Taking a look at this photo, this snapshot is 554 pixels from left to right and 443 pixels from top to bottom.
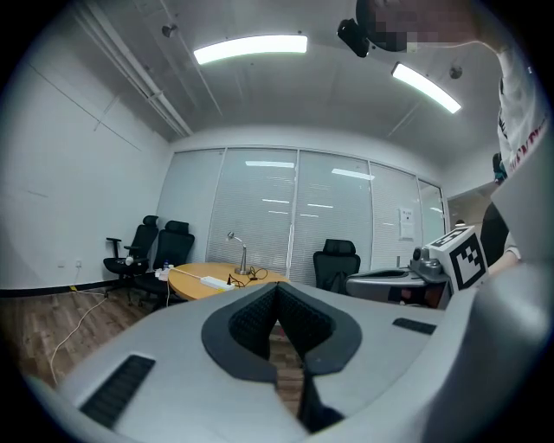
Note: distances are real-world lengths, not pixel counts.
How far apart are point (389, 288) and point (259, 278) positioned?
1102mm

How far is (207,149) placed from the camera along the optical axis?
1.872 metres

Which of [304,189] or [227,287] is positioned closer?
[227,287]

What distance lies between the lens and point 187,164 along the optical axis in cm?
186.2

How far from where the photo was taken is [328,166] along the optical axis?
67.60 inches

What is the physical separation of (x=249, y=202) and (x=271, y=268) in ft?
2.937

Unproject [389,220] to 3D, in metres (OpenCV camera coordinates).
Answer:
(1.658, 0.011, 1.553)

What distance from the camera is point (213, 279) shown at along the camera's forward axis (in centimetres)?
78.5

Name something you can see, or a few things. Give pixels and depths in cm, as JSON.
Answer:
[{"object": "lamp", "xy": [243, 259], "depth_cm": 118.6}]

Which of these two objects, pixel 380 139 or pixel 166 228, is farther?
pixel 380 139

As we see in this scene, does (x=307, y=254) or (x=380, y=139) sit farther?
(x=380, y=139)

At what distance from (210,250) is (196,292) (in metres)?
1.106

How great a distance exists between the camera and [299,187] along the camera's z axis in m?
1.683

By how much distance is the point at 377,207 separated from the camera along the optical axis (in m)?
1.590

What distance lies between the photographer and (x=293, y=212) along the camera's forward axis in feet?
5.334

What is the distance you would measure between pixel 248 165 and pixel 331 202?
126.3 centimetres

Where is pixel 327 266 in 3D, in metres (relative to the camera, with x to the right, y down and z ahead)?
(0.545, 0.506, 1.289)

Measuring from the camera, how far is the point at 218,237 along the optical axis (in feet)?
5.351
